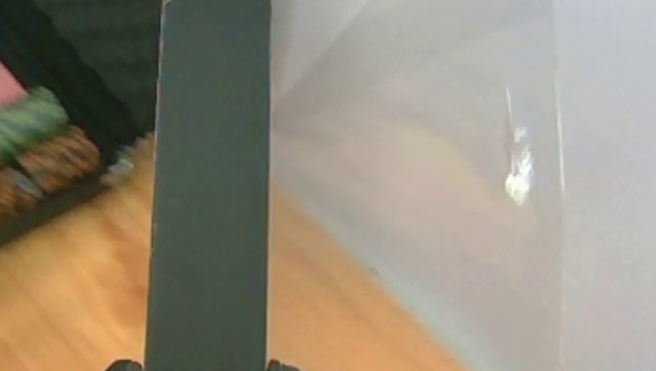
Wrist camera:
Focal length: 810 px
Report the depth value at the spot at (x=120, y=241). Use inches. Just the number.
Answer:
23.8
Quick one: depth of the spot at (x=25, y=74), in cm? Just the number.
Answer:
63.5
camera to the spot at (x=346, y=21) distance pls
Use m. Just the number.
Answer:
0.557
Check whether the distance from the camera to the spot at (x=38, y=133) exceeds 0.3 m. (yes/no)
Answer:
yes
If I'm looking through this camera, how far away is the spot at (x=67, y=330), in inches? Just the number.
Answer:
21.6
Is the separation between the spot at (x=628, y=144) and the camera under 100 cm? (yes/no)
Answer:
yes
